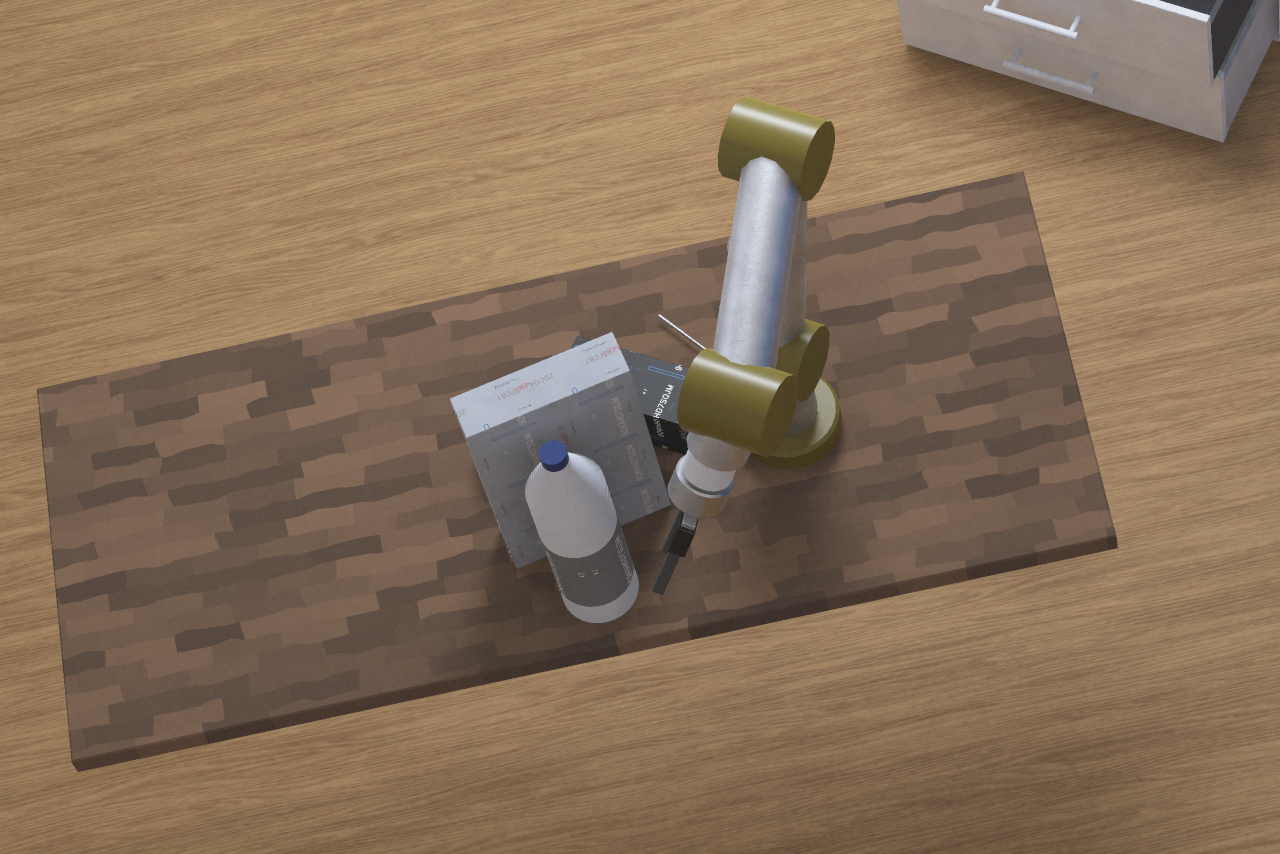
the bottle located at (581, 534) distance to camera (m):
4.3
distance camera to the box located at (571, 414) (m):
4.3
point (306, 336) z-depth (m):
4.8
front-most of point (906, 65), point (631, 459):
point (631, 459)
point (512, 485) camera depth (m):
4.4
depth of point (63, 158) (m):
5.8
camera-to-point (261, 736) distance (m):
5.2
